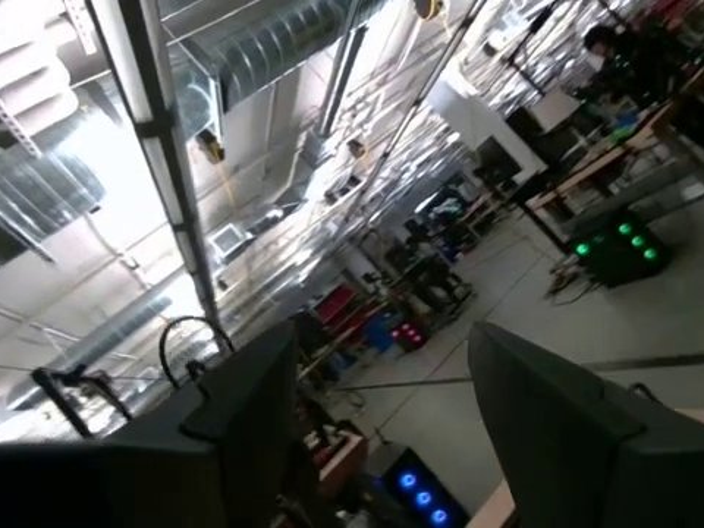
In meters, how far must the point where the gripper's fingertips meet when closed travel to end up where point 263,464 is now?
0.04

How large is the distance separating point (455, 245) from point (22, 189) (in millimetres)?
4298

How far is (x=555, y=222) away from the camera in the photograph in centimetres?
383.5

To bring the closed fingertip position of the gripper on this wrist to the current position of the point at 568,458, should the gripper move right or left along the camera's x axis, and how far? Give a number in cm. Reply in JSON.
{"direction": "right", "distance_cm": 2.3}

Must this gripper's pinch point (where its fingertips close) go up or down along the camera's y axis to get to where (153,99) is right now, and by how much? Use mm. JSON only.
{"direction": "up", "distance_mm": 626}

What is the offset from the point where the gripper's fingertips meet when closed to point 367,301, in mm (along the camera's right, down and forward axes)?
(165, 404, 5323)

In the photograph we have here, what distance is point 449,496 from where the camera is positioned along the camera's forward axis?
2353mm

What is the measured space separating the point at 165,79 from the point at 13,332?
3.06 meters

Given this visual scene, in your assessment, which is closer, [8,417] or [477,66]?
[8,417]

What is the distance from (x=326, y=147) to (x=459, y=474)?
3303 mm

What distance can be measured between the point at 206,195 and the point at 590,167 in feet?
10.06

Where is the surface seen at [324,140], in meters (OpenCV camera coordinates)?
(-0.267, -1.216, 4.661)

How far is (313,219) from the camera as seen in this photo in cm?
523.8

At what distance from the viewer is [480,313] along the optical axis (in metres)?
5.08

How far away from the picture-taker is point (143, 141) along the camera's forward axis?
6.466 feet

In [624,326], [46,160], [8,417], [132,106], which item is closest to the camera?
[132,106]

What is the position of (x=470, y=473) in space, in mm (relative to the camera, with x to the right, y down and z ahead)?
(677, 1197, 2739)

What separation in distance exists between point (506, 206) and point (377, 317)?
6.596ft

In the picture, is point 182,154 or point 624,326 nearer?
point 182,154

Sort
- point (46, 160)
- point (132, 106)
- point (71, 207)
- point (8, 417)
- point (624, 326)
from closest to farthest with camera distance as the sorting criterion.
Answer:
point (132, 106), point (46, 160), point (71, 207), point (624, 326), point (8, 417)

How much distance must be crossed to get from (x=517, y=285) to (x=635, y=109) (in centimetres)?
239.2

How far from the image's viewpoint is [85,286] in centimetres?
393.7

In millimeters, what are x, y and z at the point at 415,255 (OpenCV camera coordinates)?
(732, -95, 5498)

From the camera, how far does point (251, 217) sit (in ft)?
16.62

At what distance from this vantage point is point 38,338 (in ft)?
12.95

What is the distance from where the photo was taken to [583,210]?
3.44 m

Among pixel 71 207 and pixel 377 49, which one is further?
pixel 377 49
